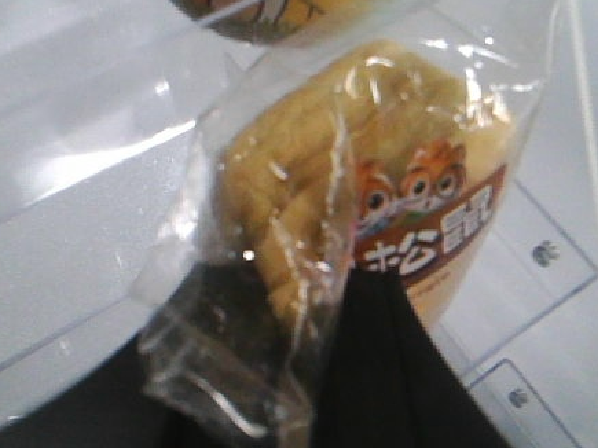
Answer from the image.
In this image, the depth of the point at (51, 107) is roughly 378 mm.
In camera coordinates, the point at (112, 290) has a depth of 336 mm.
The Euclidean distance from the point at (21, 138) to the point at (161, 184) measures 82 mm.
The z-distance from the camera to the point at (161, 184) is 361 mm.
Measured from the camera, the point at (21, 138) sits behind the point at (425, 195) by 230 mm.
